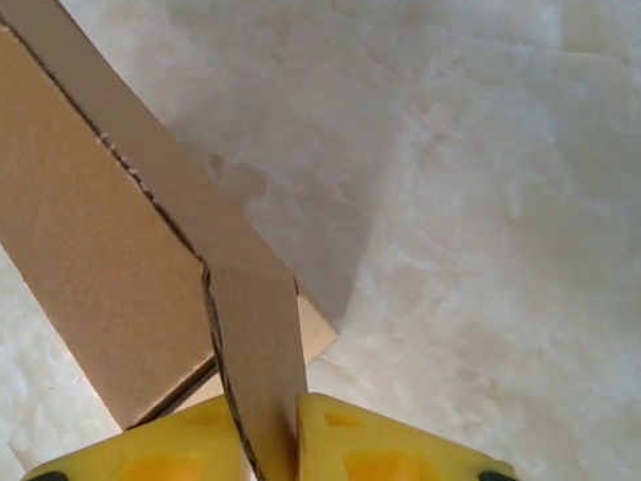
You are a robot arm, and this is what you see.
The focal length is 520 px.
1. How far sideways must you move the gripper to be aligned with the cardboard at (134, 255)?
3.2 centimeters left
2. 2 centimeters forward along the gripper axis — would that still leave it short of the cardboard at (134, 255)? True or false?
true
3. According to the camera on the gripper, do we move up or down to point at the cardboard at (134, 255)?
up
